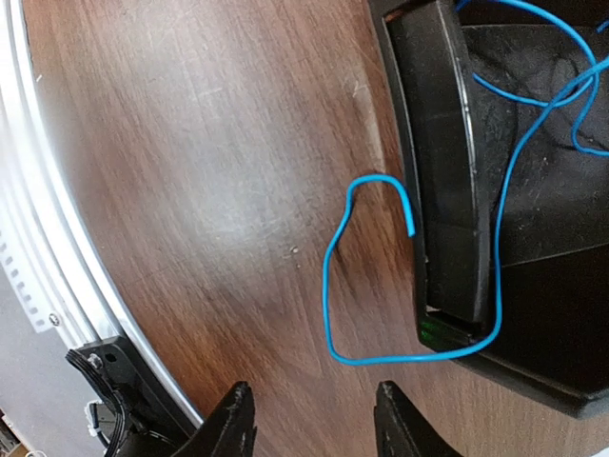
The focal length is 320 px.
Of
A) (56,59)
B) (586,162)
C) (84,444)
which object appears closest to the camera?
(586,162)

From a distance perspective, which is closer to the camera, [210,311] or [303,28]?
[303,28]

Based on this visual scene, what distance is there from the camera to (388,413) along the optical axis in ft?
0.26

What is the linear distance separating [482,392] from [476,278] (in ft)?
0.33

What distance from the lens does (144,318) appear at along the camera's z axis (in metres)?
0.16

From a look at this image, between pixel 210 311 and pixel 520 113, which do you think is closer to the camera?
pixel 520 113

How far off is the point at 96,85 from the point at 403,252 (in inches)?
6.58

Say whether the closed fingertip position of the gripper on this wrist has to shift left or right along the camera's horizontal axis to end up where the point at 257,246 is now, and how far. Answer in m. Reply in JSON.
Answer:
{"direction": "left", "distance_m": 0.024}

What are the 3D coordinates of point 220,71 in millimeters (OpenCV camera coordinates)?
(-36, -63, 118)

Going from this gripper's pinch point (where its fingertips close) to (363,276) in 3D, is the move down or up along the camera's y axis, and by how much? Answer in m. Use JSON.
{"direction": "up", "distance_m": 0.034}

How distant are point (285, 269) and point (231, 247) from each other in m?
0.03

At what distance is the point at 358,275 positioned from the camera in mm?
133

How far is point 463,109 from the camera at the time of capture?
0.07 metres

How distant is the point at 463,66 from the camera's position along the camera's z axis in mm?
69

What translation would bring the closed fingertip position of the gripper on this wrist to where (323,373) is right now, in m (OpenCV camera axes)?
(0.005, 0.020, 0.059)

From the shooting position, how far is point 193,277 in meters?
0.15

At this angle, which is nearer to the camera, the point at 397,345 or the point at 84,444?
the point at 397,345

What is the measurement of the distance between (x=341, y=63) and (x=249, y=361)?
5.74 inches

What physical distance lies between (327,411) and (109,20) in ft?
0.78

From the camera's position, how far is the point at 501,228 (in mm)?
115

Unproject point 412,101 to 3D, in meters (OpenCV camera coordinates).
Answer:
(0.031, -0.037, 0.089)

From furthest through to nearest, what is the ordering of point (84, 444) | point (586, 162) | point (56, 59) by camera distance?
point (84, 444) → point (56, 59) → point (586, 162)

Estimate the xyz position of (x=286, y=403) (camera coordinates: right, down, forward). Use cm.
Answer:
(-1.2, 9.9, 16.2)

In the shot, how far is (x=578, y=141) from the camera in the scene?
0.323 feet

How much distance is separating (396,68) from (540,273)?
0.10 m

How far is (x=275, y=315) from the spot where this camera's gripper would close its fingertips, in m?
0.06

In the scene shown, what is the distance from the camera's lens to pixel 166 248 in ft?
0.48
